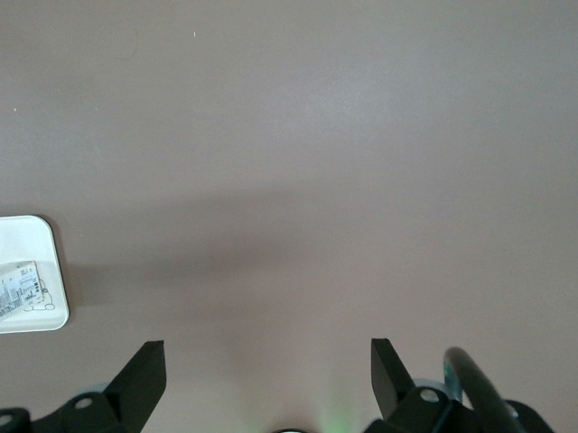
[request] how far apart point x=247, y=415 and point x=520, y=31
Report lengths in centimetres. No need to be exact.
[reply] 84 cm
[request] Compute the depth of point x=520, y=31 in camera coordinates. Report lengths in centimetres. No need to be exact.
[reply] 54 cm
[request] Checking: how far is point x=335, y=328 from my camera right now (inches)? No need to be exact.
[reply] 26 in
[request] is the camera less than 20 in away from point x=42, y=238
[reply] no
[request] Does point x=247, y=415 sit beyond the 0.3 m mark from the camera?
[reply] yes
